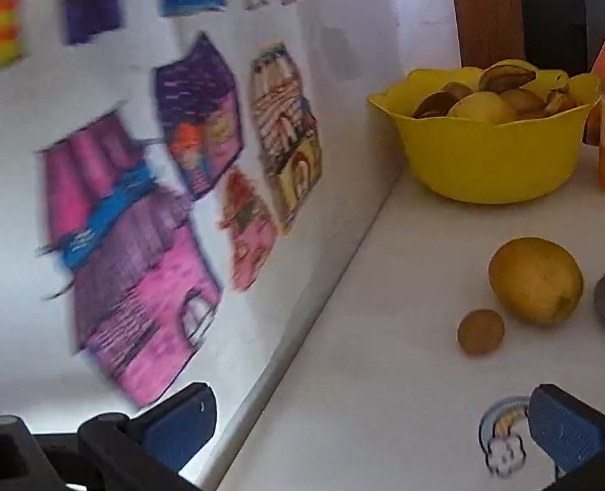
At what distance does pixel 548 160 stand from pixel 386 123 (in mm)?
164

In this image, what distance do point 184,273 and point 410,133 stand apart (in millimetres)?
256

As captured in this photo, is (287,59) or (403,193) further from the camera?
(403,193)

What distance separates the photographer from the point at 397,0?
0.494m

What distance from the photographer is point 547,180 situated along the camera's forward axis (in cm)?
37.6

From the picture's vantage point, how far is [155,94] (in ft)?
0.601

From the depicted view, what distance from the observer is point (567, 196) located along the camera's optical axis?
39.9cm

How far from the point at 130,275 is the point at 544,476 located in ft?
0.660

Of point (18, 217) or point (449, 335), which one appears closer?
point (18, 217)

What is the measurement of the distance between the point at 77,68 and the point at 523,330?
27.3 cm

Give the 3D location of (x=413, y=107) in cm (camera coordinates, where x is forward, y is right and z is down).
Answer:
(46.5, 10.8, -13.9)

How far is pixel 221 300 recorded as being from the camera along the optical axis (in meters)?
0.224

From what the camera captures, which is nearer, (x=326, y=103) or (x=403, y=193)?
(x=326, y=103)

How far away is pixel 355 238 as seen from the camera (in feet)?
1.292

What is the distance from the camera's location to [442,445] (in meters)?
0.221

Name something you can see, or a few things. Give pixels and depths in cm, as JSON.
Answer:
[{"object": "small brown fruit", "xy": [479, 332], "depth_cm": 26.3}, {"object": "sticker", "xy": [504, 439], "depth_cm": 21.5}, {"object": "yellow bowl", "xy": [491, 142], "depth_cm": 34.4}, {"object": "large yellow-brown fruit", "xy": [535, 281], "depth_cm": 25.6}]

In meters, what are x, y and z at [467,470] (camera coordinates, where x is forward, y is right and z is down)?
(0.206, 0.076, 0.108)

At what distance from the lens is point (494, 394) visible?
0.241 meters
